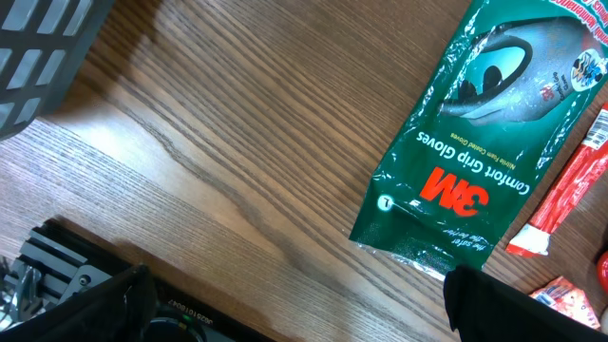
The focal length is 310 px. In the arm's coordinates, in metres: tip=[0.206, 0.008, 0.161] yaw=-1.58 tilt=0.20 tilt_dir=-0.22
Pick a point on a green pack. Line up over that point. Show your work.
Green pack: pixel (518, 79)
Spot straight below the gripper: (295, 157)
Error right in the image ≈ 0.171 m
Error up in the image ≈ 0.067 m
Image right, in the arm's axes = (cos(yaw), sin(yaw)) = (cos(-1.58), sin(-1.58)) = (-0.009, -1.000)
Image up, in the arm's axes = (-sin(yaw), cos(yaw)) = (1.000, -0.009)
Move = error right × image right + error up × image up = 0.171 × (-0.009, -1.000) + 0.067 × (1.000, -0.009) = (0.065, -0.172) m
Target = tip + move = (0.206, 0.008) + (0.065, -0.172) = (0.271, -0.164) m
Distance to move = √(0.065² + (-0.172)²) = 0.184 m
Lined up before moving (within 0.02 m)? 0.184 ≥ 0.02, so no
